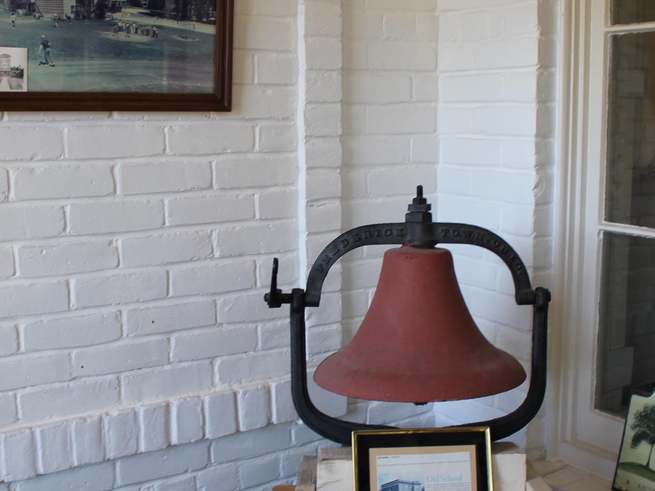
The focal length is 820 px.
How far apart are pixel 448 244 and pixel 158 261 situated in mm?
823

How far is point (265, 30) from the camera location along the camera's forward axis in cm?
211

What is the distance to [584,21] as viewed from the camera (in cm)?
207

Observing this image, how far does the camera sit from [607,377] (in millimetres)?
2125

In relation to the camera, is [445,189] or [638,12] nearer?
[638,12]

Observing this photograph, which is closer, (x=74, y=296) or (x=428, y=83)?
(x=74, y=296)

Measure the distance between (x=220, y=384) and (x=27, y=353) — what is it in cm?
48

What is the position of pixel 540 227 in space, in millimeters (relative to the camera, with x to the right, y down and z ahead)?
(553, -46, 2110)

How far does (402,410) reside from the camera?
2.38 meters

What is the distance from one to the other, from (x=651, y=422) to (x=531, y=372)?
1.15 feet

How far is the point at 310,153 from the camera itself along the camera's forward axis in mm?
2164

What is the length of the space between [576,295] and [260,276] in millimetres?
832

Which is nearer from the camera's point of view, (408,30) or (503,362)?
(503,362)

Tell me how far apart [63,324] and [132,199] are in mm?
334

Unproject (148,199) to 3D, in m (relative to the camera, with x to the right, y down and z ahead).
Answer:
(-0.43, -0.11, 2.01)

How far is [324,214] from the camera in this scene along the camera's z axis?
7.21 ft

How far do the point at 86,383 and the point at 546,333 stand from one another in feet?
3.56

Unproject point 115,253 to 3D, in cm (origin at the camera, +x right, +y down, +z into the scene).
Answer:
(-51, 2, 199)

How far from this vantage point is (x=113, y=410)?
2.02 m

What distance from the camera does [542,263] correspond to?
2.13 meters

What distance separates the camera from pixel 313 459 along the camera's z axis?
1831 millimetres
